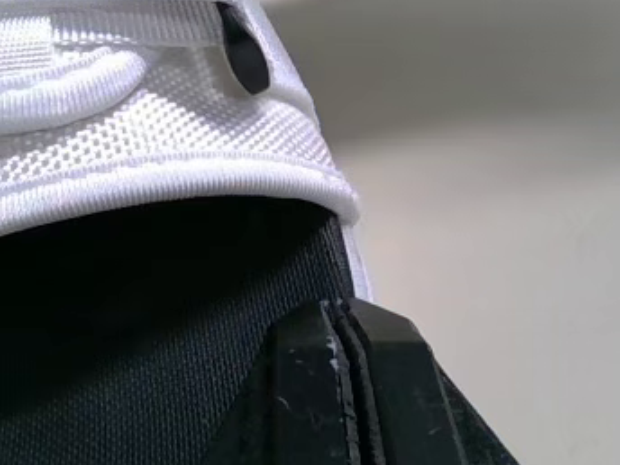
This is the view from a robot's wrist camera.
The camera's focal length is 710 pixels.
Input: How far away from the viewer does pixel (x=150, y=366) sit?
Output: About 9.8 centimeters.
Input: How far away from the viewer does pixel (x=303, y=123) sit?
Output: About 11.3 centimeters.
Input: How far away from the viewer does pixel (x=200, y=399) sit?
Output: About 9.4 centimeters.
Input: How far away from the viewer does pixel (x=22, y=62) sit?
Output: About 9.1 centimeters.
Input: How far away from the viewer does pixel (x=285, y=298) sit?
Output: About 10.5 centimeters.
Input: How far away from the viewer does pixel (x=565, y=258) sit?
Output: About 13.0 centimeters.
